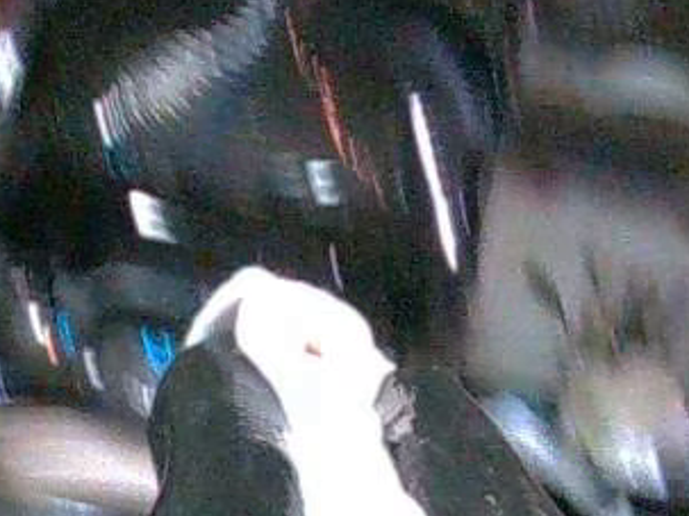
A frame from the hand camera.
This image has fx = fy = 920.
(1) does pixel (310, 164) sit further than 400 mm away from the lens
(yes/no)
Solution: Yes
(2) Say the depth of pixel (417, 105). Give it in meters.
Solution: About 0.872 m
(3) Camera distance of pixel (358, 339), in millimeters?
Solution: About 91 mm
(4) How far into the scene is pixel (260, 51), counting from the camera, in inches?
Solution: About 32.9 in
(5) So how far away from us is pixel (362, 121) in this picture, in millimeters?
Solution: About 853 mm
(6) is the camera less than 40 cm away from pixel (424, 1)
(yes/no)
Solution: No
